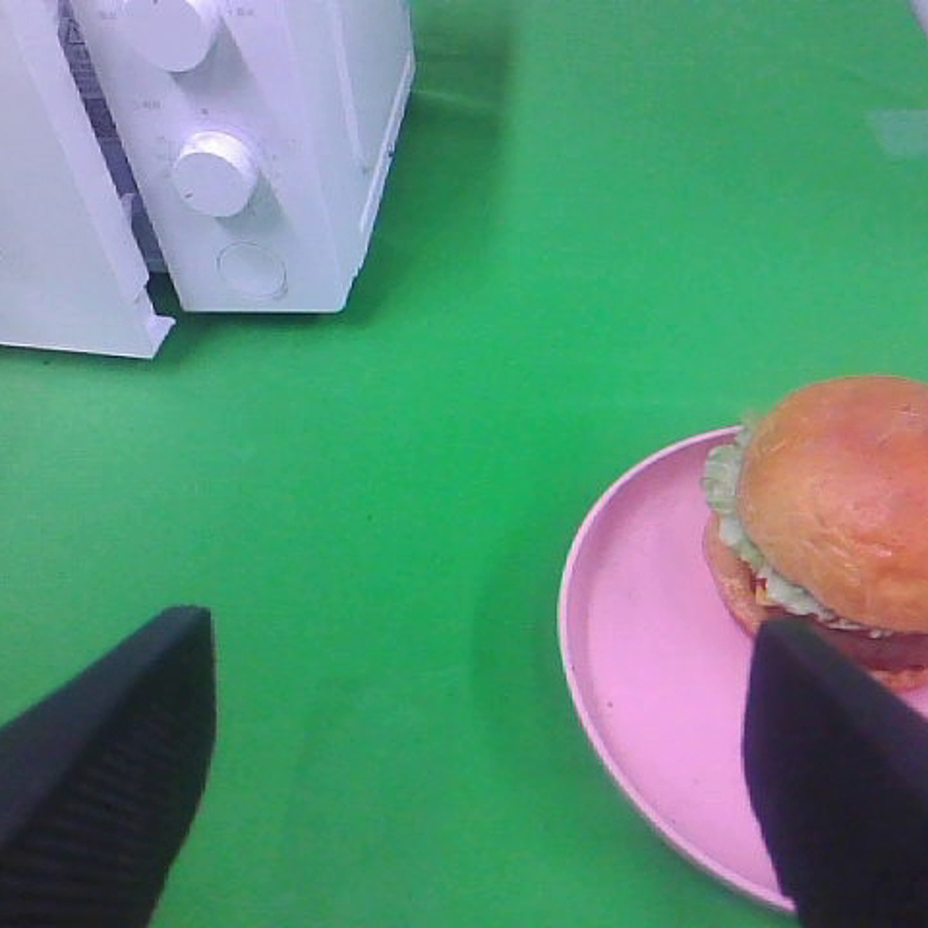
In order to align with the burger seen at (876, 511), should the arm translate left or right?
right

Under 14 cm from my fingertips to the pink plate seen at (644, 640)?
no

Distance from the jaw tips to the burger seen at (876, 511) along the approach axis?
around 19.0 cm

